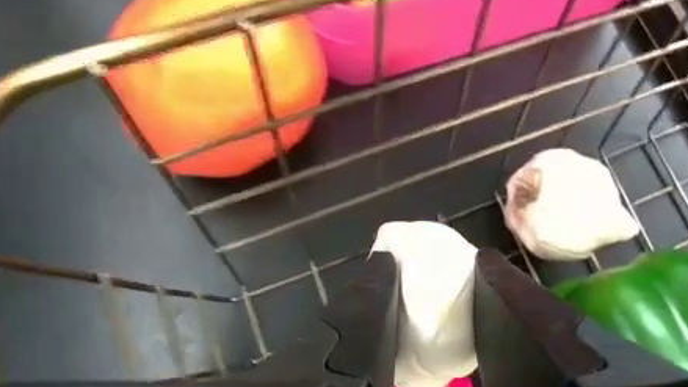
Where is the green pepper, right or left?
right
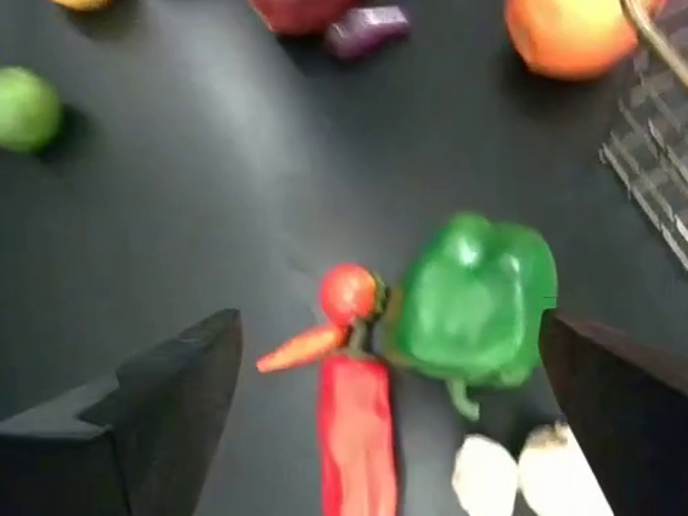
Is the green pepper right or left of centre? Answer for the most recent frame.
right
